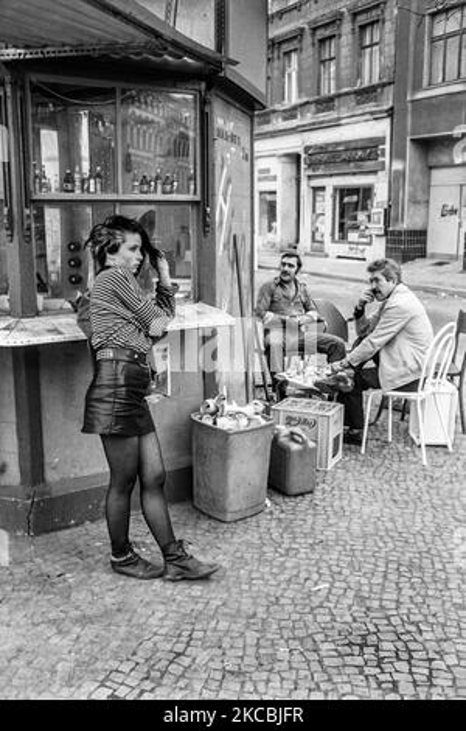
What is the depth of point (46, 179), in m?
4.285
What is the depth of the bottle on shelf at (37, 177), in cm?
423.4
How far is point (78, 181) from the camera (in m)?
4.418
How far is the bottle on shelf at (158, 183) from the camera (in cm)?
472.3
